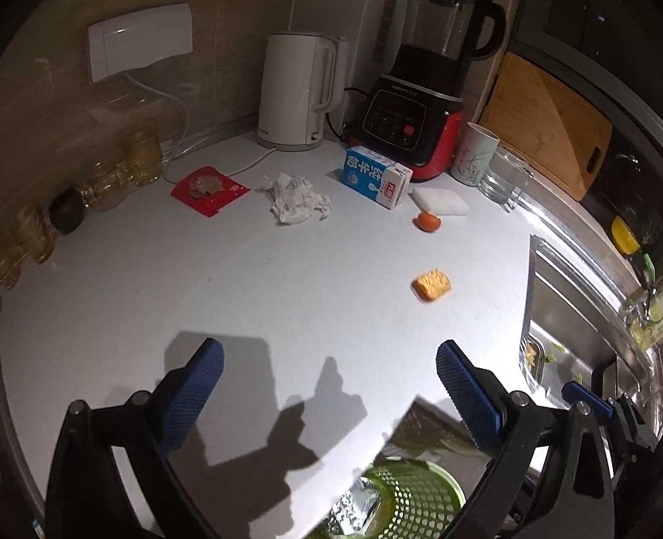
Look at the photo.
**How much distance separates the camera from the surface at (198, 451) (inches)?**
approximately 6.3 inches

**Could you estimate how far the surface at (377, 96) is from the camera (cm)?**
approximately 43.8 centimetres

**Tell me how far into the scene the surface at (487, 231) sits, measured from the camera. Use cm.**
approximately 43.2 centimetres

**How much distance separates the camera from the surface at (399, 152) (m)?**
approximately 0.462 metres

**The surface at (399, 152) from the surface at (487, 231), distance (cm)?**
approximately 22.6 centimetres

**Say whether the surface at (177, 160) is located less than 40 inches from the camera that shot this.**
yes

